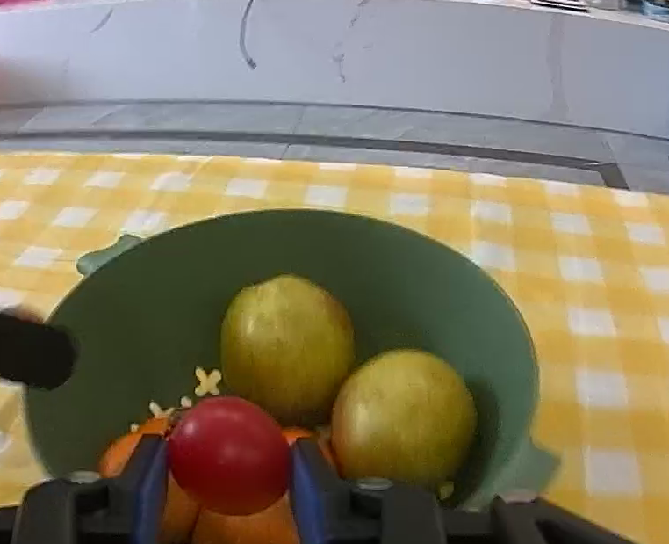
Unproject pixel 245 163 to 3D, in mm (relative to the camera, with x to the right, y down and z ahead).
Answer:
(-73, -91, 540)

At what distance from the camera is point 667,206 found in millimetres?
498

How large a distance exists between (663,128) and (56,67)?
1697 millimetres

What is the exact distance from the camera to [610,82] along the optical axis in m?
1.541

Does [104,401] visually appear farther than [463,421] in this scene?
Yes

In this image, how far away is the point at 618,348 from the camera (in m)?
0.359

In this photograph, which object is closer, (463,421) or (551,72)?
(463,421)

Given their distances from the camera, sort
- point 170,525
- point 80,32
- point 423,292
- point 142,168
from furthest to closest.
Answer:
point 80,32 → point 142,168 → point 423,292 → point 170,525

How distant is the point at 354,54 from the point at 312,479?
1609 mm

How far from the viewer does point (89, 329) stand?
273 mm

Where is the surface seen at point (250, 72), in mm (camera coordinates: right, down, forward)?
(-210, -525, 1667)

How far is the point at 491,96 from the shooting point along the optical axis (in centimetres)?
162.2

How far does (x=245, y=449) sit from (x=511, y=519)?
0.062 metres

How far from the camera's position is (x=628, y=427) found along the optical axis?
31.1 centimetres

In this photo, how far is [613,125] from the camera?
1605 mm

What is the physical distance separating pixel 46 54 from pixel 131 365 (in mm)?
1714

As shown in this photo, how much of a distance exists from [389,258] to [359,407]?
0.082 meters

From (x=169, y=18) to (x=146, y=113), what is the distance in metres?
0.272

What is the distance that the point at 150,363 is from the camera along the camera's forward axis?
30.6 cm

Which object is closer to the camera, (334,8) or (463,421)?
(463,421)

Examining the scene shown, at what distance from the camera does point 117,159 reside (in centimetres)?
55.1

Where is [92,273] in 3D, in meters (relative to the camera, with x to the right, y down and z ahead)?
(-0.107, 0.000, 0.278)

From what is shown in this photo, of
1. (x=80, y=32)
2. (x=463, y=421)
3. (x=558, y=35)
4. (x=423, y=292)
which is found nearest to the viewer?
(x=463, y=421)
